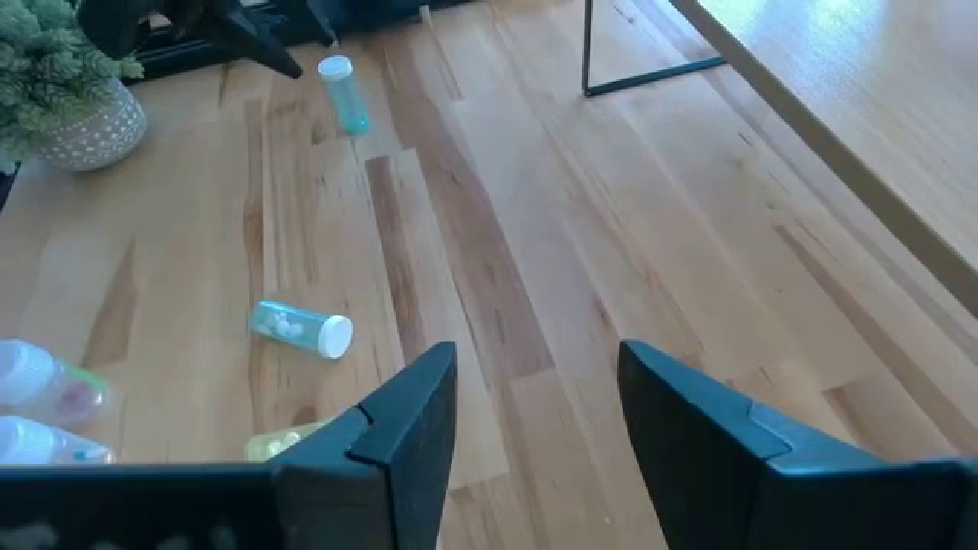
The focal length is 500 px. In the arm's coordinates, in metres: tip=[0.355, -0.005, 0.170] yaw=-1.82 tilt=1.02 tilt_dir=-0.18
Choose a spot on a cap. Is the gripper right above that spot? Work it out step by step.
Cap: at (338, 327)
Spot straight below the gripper: (559, 525)
Error right in the picture ≈ -0.129 m
Error up in the picture ≈ 0.109 m
Picture right, in the arm's axes = (cos(yaw), sin(yaw)) = (cos(-1.82), sin(-1.82)) = (-0.247, -0.969)
Picture up, in the arm's axes = (-sin(yaw), cos(yaw)) = (0.969, -0.247)
Move = error right * picture right + error up * picture up = -0.129 * (-0.247, -0.969) + 0.109 * (0.969, -0.247) = (0.137, 0.098) m
New position = tip + move = (0.355, -0.005) + (0.137, 0.098) = (0.492, 0.093) m
Length of the move = sqrt(0.137^2 + 0.098^2) = 0.168 m
Lined up (within 0.02 m)? 0.168 >= 0.02, so no
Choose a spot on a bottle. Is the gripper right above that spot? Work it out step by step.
Bottle: at (333, 67)
Spot straight below the gripper: (559, 525)
Error right in the picture ≈ -0.160 m
Error up in the picture ≈ 0.327 m
Picture right, in the arm's axes = (cos(yaw), sin(yaw)) = (cos(-1.82), sin(-1.82)) = (-0.247, -0.969)
Picture up, in the arm's axes = (-sin(yaw), cos(yaw)) = (0.969, -0.247)
Move = error right * picture right + error up * picture up = -0.160 * (-0.247, -0.969) + 0.327 * (0.969, -0.247) = (0.356, 0.074) m
New position = tip + move = (0.355, -0.005) + (0.356, 0.074) = (0.711, 0.069) m
Length of the move = sqrt(0.356^2 + 0.074^2) = 0.364 m
Lined up (within 0.02 m)? 0.364 >= 0.02, so no
